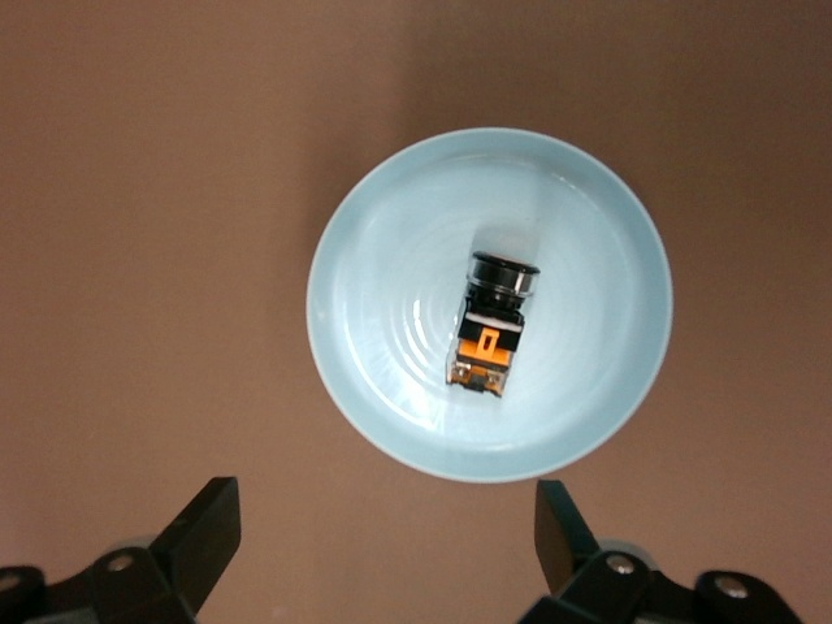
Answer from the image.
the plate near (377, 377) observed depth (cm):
28.2
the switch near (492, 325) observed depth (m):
0.239
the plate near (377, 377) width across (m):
0.185
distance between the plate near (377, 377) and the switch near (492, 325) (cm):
7.8
